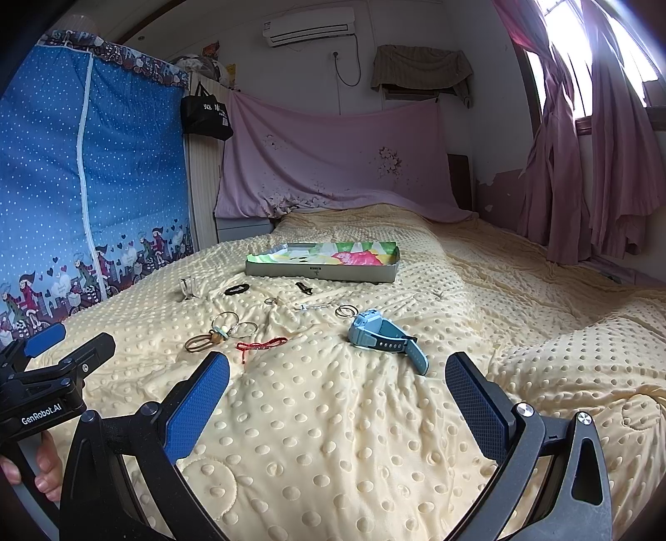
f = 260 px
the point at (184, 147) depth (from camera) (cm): 123
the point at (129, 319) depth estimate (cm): 33
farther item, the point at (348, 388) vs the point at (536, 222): point at (536, 222)
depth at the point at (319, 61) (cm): 159
